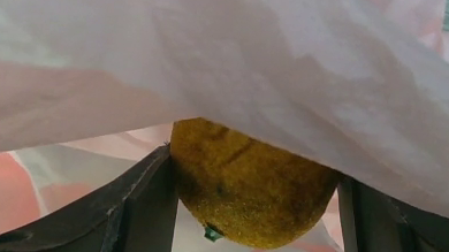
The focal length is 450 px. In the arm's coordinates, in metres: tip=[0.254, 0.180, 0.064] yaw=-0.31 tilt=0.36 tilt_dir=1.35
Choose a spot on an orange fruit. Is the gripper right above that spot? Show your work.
Orange fruit: pixel (249, 182)
Where the gripper would land: (263, 160)
Gap right in the image ≈ -0.002 m
Gap up in the image ≈ 0.012 m (measured parallel to the ground, though from here the point appears below the landing spot)
Image right, in the arm's axes = (cos(yaw), sin(yaw)) = (cos(-0.31), sin(-0.31)) = (0.952, -0.305)
Image up, in the arm's axes = (-sin(yaw), cos(yaw)) = (0.305, 0.952)
Move = gap right · image right + gap up · image up = -0.002 · (0.952, -0.305) + 0.012 · (0.305, 0.952) = (0.002, 0.012) m
New position = tip + move = (0.254, 0.180) + (0.002, 0.012) = (0.256, 0.192) m
Length of the move = √(0.002² + 0.012²) = 0.012 m
Lined up (within 0.02 m)? 0.012 < 0.02, so yes
